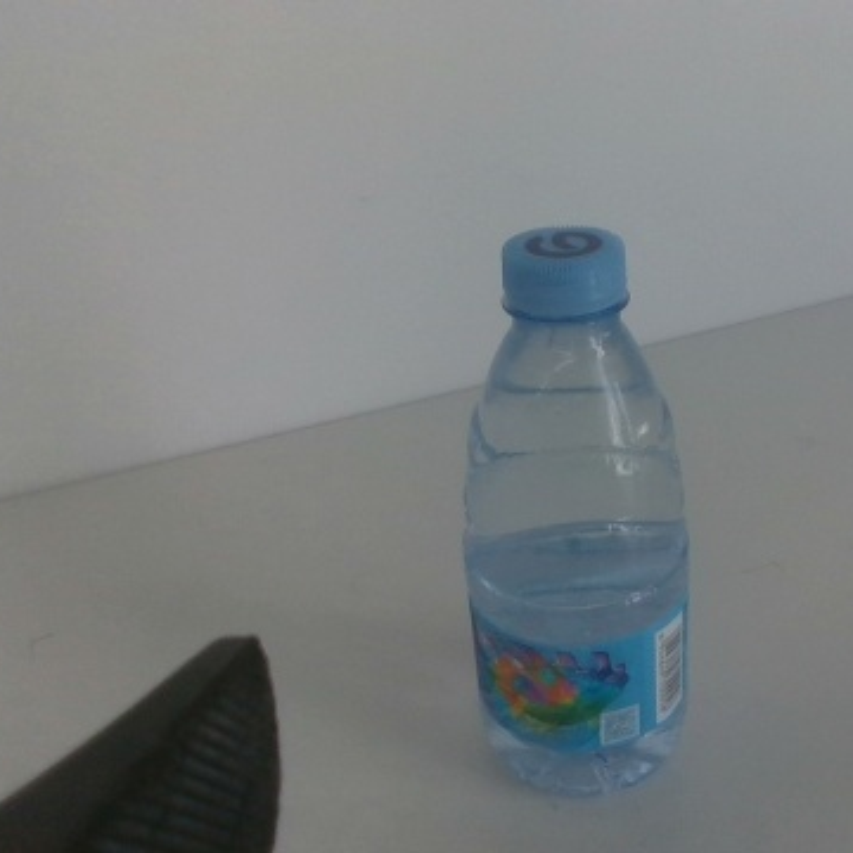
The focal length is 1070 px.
Is the bottle at column 576, row 550 small enough across to fit a 0.09 m opening?
Answer: Yes.
I'd like the distance from the camera to the bottle at column 576, row 550. Use metres.
Answer: Approximately 0.295 m.
